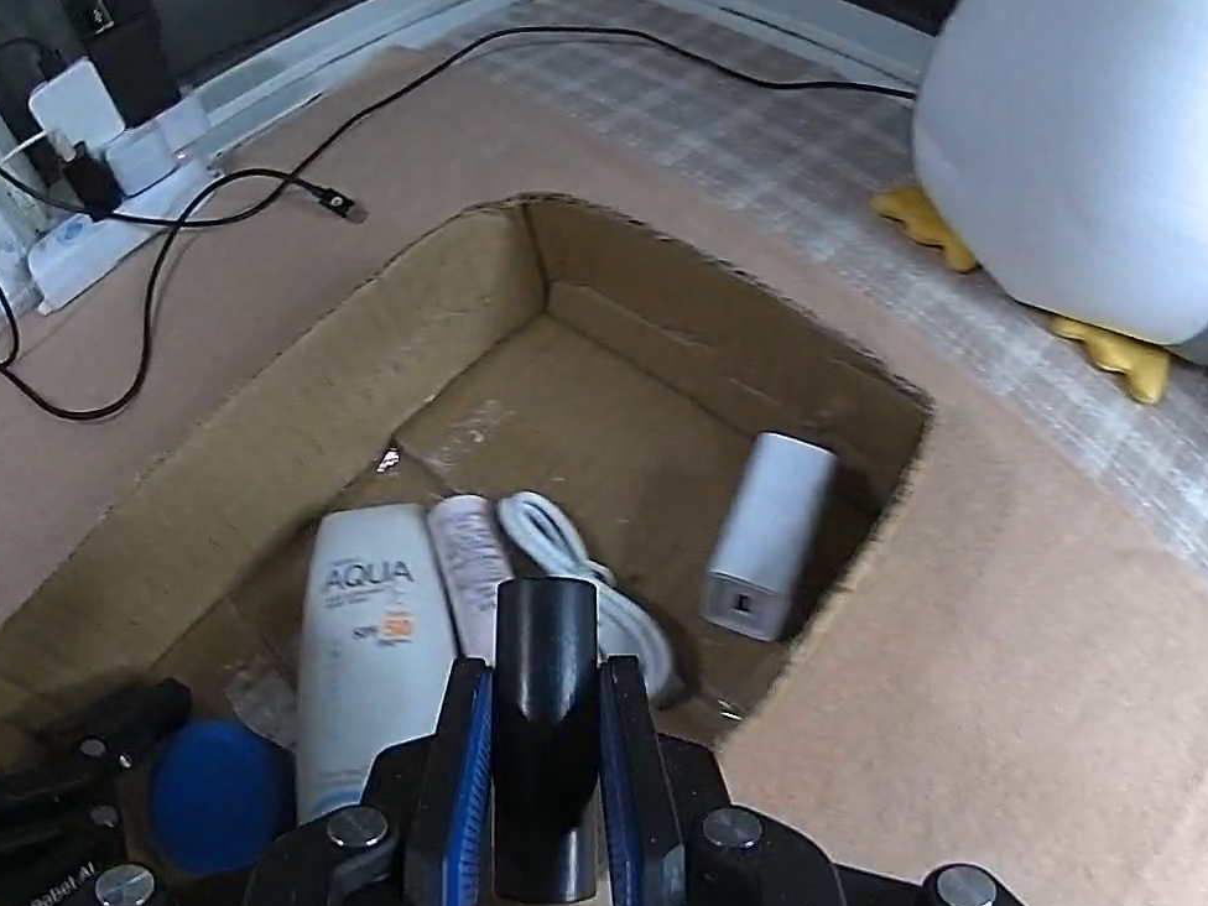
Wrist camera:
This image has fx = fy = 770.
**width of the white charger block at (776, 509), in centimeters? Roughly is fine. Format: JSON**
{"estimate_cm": 2}

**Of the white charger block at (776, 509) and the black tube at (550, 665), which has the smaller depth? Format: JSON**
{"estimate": "black tube"}

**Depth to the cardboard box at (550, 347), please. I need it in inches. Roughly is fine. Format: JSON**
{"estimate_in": 11}

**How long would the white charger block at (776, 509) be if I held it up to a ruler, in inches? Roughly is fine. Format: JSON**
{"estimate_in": 2}

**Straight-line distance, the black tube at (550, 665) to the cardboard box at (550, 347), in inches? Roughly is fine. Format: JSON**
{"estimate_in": 7}

